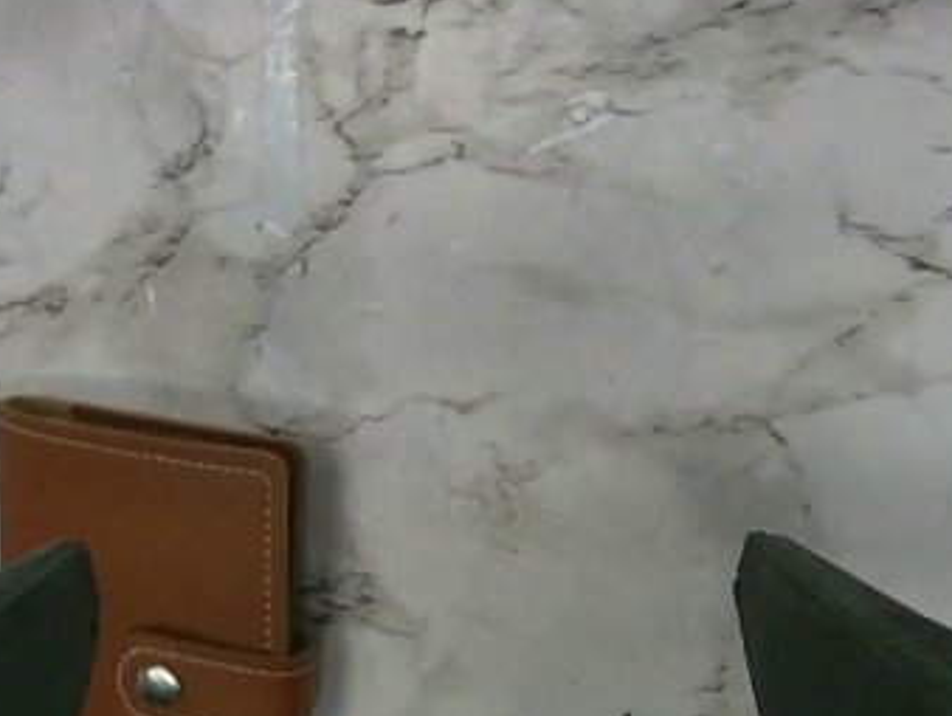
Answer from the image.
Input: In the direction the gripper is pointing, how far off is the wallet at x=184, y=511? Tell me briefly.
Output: The approach-axis offset between the TCP and the wallet at x=184, y=511 is 5.0 centimeters.
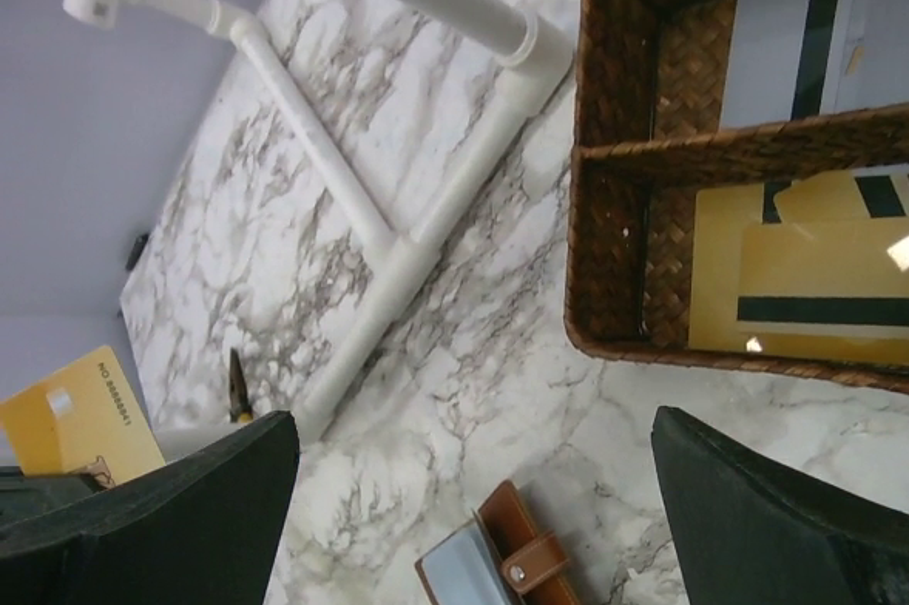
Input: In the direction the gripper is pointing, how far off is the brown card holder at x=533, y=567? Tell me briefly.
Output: The approach-axis offset between the TCP and the brown card holder at x=533, y=567 is 4.5 centimeters.
